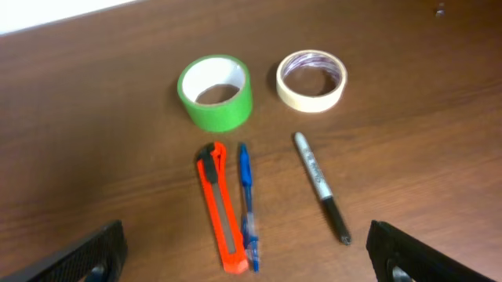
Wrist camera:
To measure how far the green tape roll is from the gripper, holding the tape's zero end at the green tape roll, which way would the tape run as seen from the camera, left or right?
right
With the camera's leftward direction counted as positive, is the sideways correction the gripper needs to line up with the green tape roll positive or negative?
positive
